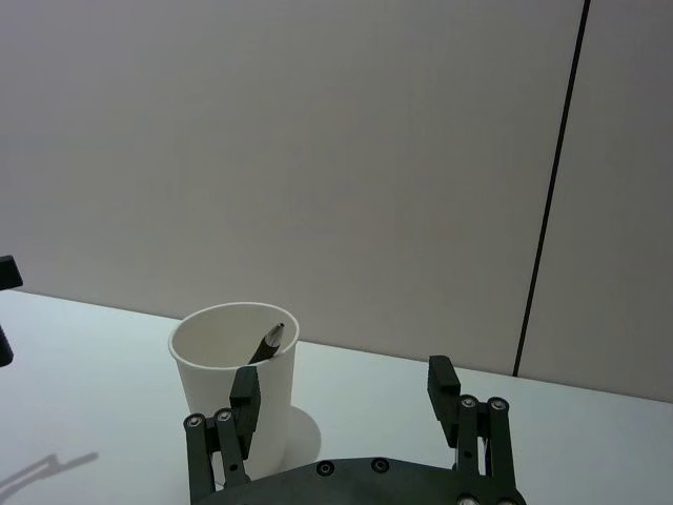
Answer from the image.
I'm trying to tell which is farther from the camera, the spot at pixel x=467, y=405 or the spot at pixel x=363, y=54.
=> I think the spot at pixel x=363, y=54.
What depth does the camera see the spot at pixel x=637, y=106 at (inches)?
=> I'd estimate 11.9 in.
How do the spot at pixel x=243, y=230 and the spot at pixel x=232, y=463 compare, which is closer to the camera?
=> The spot at pixel x=232, y=463, by the look of it.
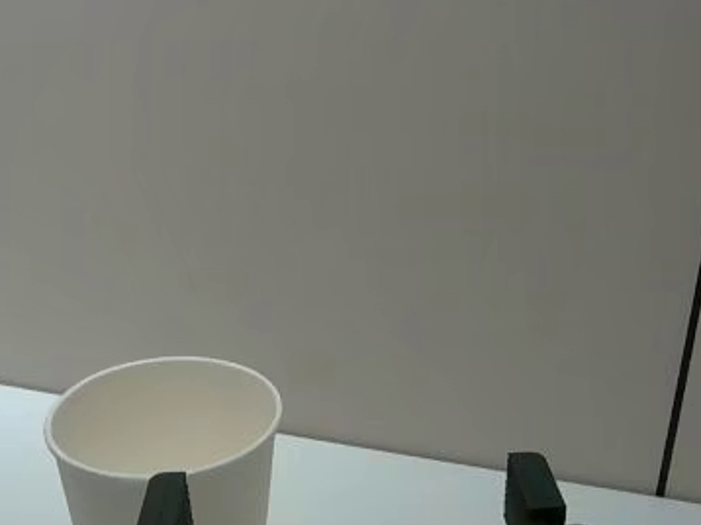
What depth does the camera see the spot at pixel x=445, y=484 at (inches)?
=> I'd estimate 16.8 in.
How do the spot at pixel x=18, y=163 and the spot at pixel x=560, y=59 compare, which is closer to the camera?
=> The spot at pixel x=560, y=59, by the look of it.
